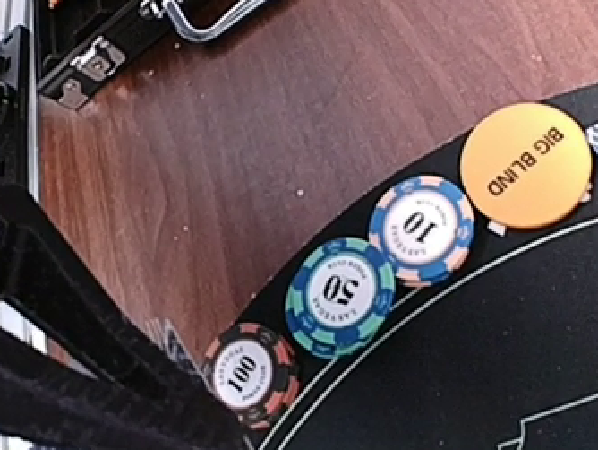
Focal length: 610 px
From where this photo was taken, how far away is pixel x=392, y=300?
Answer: approx. 21.6 centimetres
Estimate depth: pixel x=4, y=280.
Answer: approx. 11.5 centimetres
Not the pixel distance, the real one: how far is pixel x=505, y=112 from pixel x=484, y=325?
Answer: approx. 8.0 centimetres
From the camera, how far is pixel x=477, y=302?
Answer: approx. 20.3 centimetres
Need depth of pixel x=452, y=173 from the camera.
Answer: approx. 22.3 centimetres
